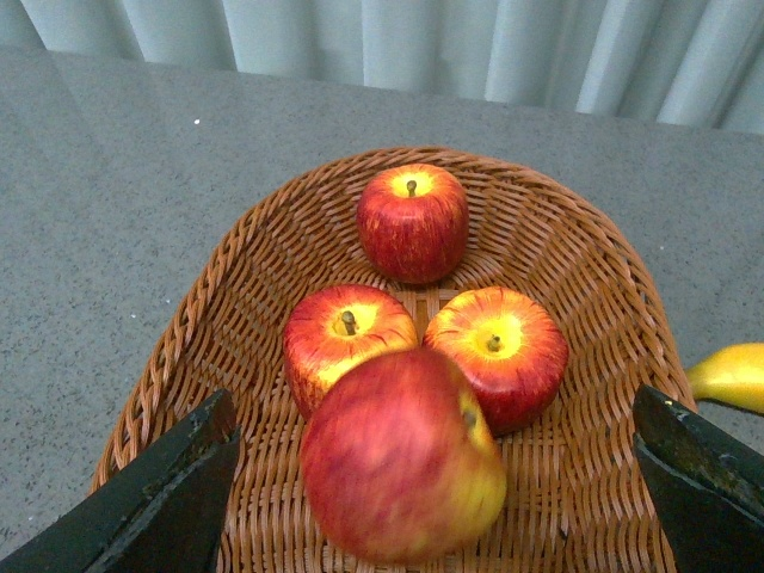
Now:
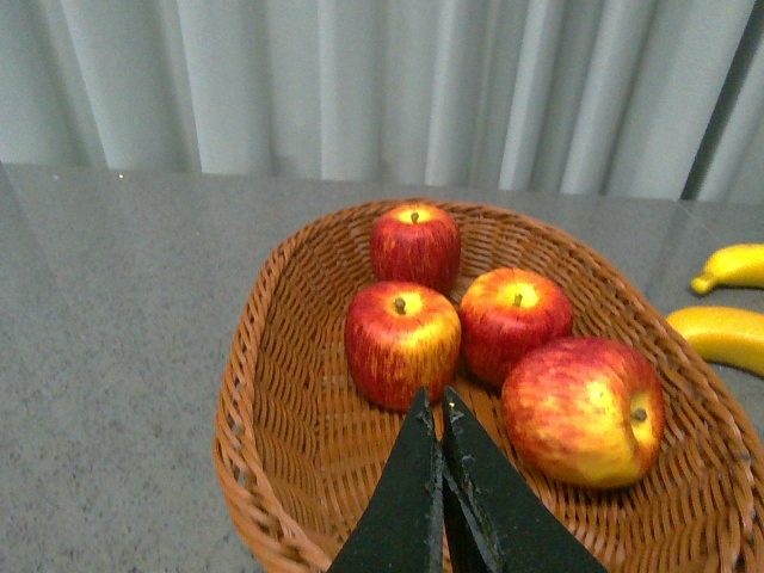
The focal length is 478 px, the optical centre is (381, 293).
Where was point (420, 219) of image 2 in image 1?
[418, 189]
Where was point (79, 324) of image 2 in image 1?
[69, 264]
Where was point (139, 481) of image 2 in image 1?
[76, 465]
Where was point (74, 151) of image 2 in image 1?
[112, 34]
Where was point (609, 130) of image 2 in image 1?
[746, 39]
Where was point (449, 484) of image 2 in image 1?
on the gripper
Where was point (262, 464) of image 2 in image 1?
hidden
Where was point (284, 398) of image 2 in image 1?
hidden
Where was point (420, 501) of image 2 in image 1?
on the gripper
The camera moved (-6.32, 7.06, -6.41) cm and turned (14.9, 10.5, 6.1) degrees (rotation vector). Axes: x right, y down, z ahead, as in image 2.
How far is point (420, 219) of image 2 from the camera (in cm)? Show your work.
Match in image 1: (418, 189)
Lens distortion: small
With the camera's turn undone = (418, 189) rotated by (-14.9, -10.5, -6.1) degrees = (325, 316)
Disparity in y = 316 - 219 = 97 px
Pixels from centre = 316 - 293 = 23 px
Depth = (focal length × move down - pixels from centre × move ahead) / disparity = (478 × 7.06 - 23 × (-6.41)) / 97 = (3374.68 - (-147.43)) / 97 = 3522.11 / 97 = 36.3 cm
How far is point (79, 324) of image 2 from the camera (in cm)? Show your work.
Match in image 1: (69, 264)
Lens distortion: small
With the camera's turn undone = (69, 264) rotated by (-14.9, -10.5, -6.1) degrees = (-82, 441)
Disparity in x = -82 - 79 = -161 px
Pixels from centre = -82 - 381 = -463 px
Depth = (focal length × move right - pixels from centre × move ahead) / disparity = (478 × (-6.32) - (-463) × (-6.41)) / (-161) = (-3020.96 - 2967.83) / (-161) = -5988.79 / (-161) = 37.2 cm
